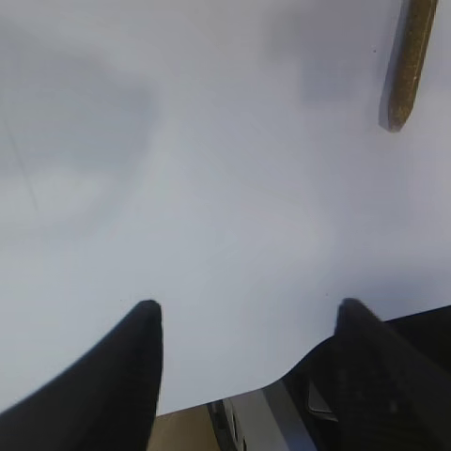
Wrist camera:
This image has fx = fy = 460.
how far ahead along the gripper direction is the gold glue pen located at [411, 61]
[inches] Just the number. 7.0
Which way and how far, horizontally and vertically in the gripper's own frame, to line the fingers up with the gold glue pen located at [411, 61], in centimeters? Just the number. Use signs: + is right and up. [+9.4, +5.7]
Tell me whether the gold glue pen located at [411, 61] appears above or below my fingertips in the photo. above
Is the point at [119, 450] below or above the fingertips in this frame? below
